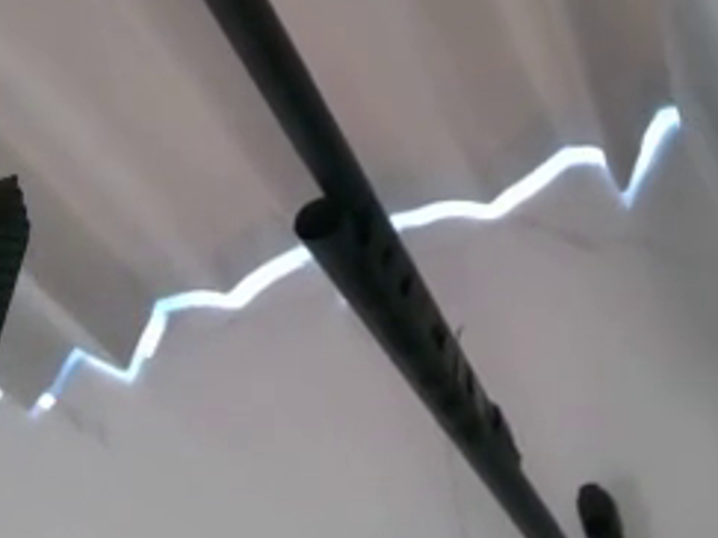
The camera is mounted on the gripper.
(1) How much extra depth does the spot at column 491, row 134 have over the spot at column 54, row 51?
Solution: The gap is 0.18 m.
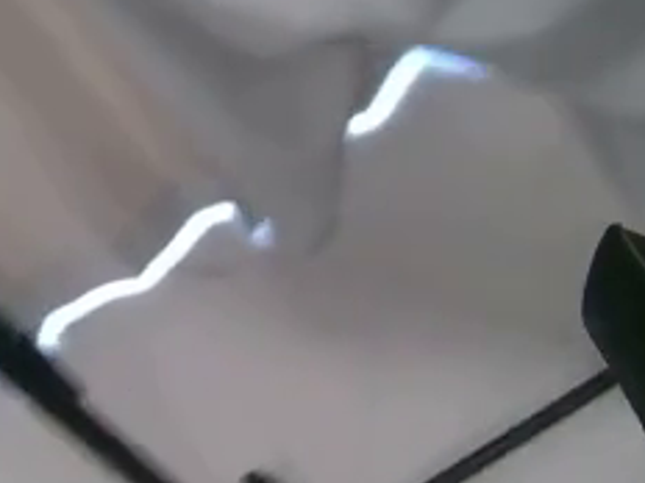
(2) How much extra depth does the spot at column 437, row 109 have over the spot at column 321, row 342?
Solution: The gap is 0.19 m.
